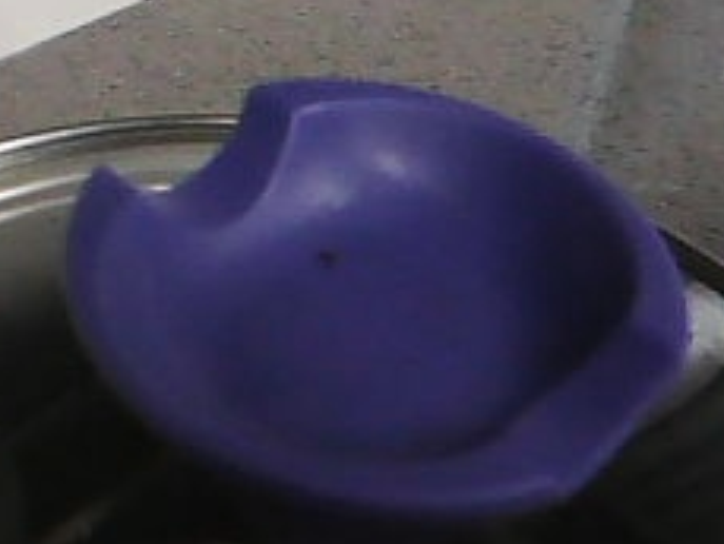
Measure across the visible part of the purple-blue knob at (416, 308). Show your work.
Actual span ≈ 5.9 cm
Edge pixels: (71, 234), (677, 364)
Span in pixels = √((677 - 71)² + (364 - 234)²) = 620 px
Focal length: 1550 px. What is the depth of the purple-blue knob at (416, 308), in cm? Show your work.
Depth = focal length × actual span / span in pixels = 1550 × 5.9 / 620 = 14.8 cm
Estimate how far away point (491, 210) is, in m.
0.169
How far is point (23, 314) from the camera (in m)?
0.203
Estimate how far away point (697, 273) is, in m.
0.233
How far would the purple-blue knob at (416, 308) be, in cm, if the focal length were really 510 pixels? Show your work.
Depth = focal length × actual span / span in pixels = 510 × 5.9 / 620 = 4.9 cm
